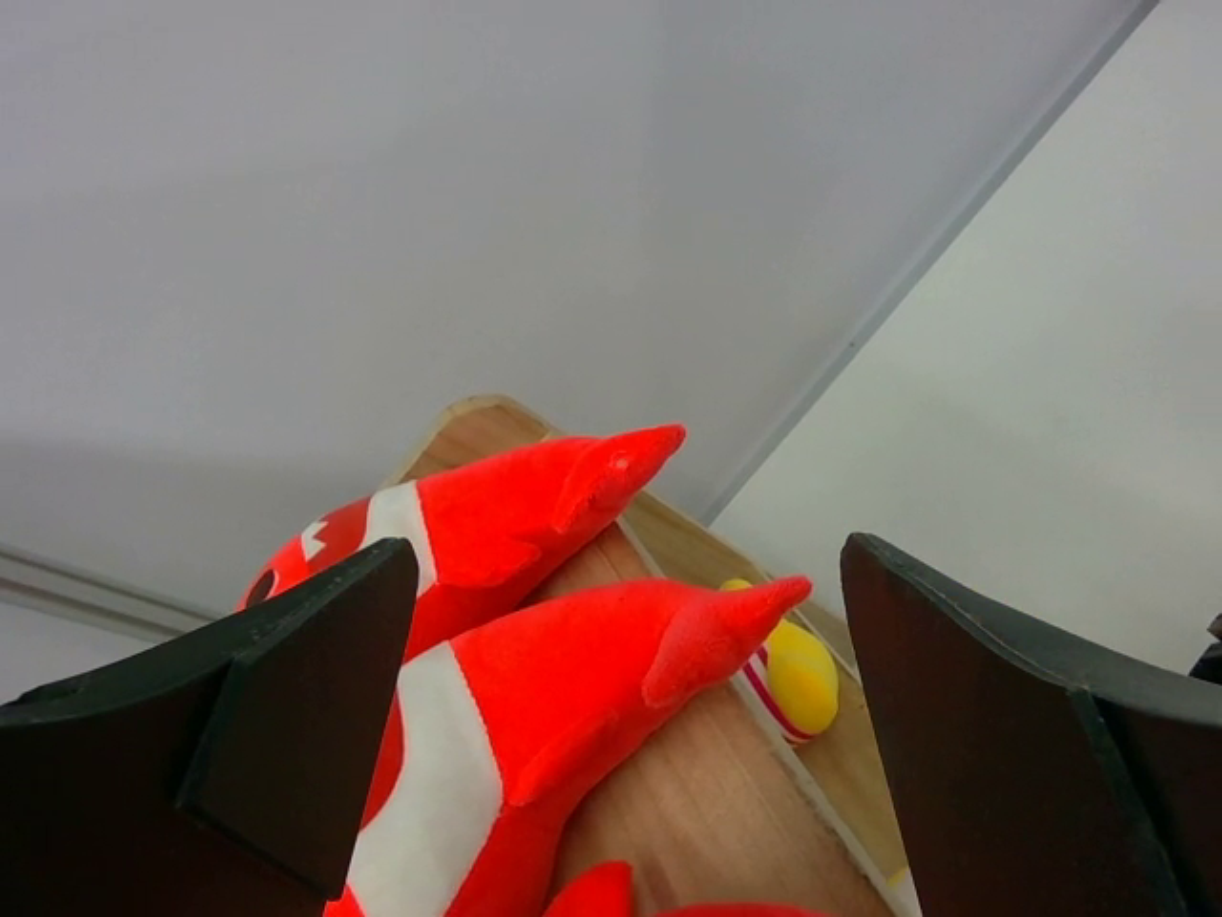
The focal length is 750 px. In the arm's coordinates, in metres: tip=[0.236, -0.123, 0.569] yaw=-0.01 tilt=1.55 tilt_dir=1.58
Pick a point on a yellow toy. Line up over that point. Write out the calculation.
Yellow toy: at (791, 669)
Where the gripper would land: (1186, 901)
Gap right in the image ≈ -0.110 m
Gap up in the image ≈ 0.096 m
Image right, in the arm's axes = (cos(yaw), sin(yaw)) = (cos(-0.01), sin(-0.01)) = (1.000, -0.010)
Image up, in the arm's axes = (-sin(yaw), cos(yaw)) = (0.010, 1.000)
Move = gap right × image right + gap up × image up = -0.110 × (1.000, -0.010) + 0.096 × (0.010, 1.000) = (-0.109, 0.097) m
Target = tip + move = (0.236, -0.123) + (-0.109, 0.097) = (0.127, -0.026) m
Length of the move = √((-0.109)² + 0.097²) = 0.146 m
Lined up before moving (within 0.02 m)? 0.146 ≥ 0.02, so no
